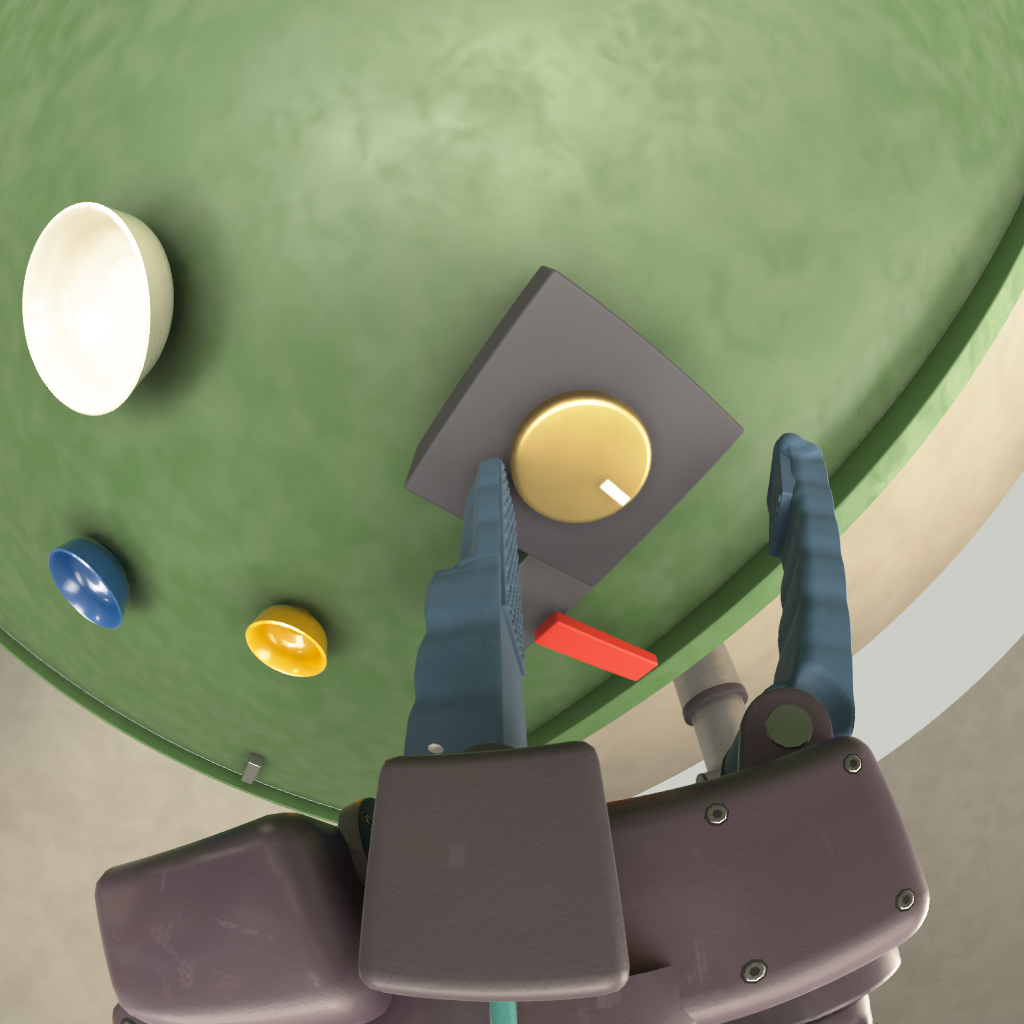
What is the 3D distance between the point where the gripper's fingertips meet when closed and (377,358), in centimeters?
13.0

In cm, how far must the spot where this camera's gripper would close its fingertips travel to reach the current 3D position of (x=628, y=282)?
14.9

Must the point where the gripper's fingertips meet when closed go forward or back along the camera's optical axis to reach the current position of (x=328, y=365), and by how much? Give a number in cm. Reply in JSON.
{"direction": "forward", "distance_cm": 5.4}

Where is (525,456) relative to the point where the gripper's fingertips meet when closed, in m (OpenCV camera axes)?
(0.007, -0.016, 0.002)

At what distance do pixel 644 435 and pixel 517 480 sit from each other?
2.53 inches

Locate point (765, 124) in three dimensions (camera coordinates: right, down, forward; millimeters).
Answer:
(158, -241, 169)

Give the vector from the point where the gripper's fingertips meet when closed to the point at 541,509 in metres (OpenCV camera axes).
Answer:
(0.016, 0.009, 0.019)

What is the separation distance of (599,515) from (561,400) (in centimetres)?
6.5

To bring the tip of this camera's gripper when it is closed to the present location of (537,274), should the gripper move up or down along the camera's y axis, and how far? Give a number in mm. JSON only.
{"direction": "up", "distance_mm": 108}

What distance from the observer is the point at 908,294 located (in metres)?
0.223

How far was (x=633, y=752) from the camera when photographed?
7.680ft

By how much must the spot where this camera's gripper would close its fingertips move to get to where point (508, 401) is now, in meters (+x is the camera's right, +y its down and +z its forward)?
(-0.001, -0.041, -0.003)

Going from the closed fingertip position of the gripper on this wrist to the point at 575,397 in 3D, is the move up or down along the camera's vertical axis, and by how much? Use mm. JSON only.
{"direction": "up", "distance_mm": 41}

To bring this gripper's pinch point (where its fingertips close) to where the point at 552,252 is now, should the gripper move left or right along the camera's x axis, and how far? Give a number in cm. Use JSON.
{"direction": "right", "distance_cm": 2.4}

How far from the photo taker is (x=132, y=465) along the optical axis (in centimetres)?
28.4

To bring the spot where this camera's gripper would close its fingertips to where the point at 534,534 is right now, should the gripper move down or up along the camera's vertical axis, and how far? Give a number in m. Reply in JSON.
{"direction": "down", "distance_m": 0.022}

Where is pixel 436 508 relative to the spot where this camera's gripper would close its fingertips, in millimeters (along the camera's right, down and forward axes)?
(-54, 8, 118)

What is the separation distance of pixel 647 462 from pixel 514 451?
0.065 m

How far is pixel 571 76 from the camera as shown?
16.3 cm

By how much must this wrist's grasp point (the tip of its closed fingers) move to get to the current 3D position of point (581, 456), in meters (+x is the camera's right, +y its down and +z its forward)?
(0.034, -0.016, 0.003)
